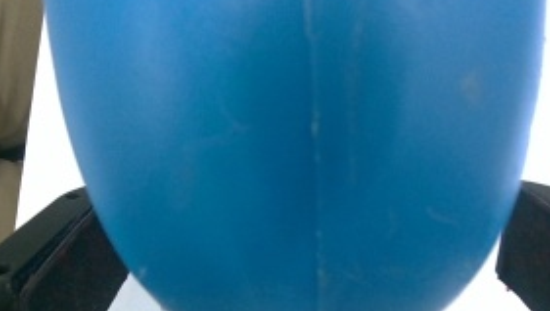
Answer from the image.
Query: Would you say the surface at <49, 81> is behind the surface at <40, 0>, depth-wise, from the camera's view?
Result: Nope.
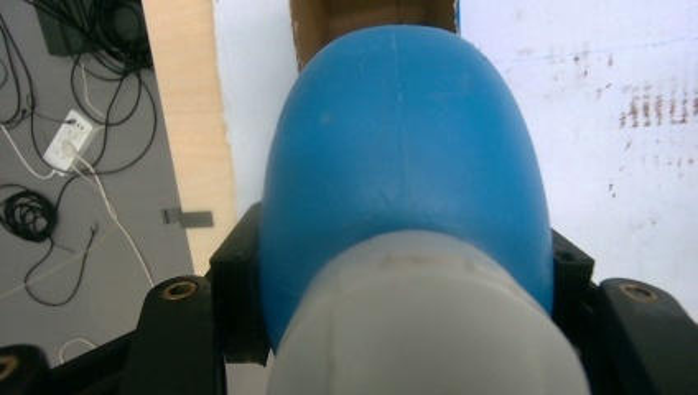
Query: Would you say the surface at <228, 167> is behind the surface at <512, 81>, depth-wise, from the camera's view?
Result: Yep.
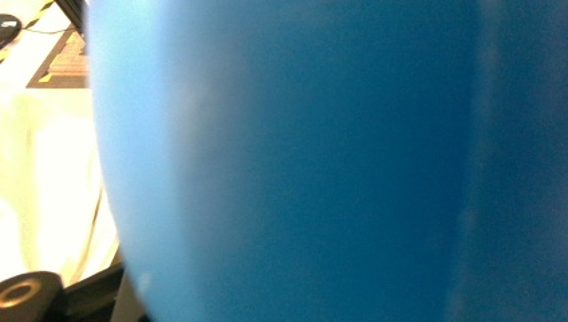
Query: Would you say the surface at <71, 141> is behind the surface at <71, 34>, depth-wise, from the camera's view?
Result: Nope.
